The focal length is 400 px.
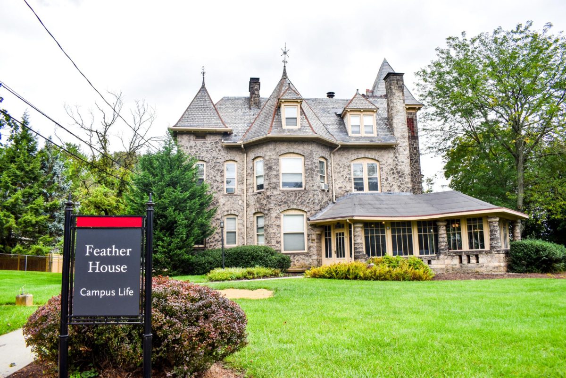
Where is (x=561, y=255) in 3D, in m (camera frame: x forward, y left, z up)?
(17.72, -12.43, -2.98)

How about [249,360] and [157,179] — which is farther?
[157,179]

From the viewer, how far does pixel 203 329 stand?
14.0 ft

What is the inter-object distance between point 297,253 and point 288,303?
10734 mm

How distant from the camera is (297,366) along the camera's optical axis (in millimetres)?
4871

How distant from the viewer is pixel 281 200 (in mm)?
20422

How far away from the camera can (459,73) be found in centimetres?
2512

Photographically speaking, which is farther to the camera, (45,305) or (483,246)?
(483,246)

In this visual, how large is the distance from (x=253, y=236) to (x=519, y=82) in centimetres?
1810

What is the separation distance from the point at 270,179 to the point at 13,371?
16.4m

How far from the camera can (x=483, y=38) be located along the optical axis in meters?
25.2

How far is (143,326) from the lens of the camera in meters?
4.07

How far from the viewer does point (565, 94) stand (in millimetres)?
24016

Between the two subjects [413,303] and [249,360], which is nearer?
[249,360]

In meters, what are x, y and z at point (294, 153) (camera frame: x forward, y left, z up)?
(20.89, -0.61, 1.85)

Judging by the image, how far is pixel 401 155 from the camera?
74.5 feet

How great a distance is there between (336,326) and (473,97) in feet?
71.5

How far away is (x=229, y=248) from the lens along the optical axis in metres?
19.5

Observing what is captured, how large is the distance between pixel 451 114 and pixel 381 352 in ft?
82.4

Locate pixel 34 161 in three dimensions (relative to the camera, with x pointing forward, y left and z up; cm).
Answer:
(3119, 1951, 213)

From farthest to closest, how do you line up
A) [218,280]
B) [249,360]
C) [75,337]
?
[218,280], [249,360], [75,337]

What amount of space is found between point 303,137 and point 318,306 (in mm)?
12862

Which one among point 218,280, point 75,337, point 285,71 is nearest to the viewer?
point 75,337
